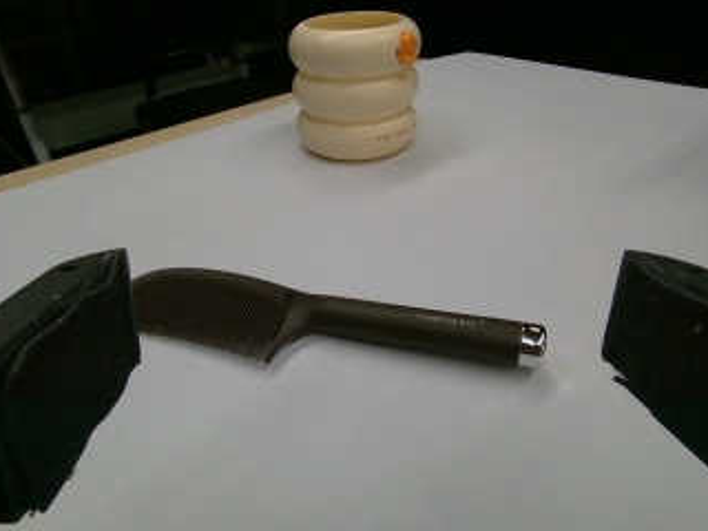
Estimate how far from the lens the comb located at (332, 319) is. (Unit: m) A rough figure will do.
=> That's 0.22 m.
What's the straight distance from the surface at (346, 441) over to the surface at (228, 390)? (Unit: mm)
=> My estimate is 57 mm.
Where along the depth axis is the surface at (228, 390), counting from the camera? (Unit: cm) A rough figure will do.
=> Roughly 21 cm.
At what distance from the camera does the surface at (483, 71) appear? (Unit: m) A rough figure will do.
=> Around 0.62 m.
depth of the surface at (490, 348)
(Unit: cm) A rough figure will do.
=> Approximately 20 cm.
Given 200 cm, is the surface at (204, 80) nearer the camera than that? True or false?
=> true
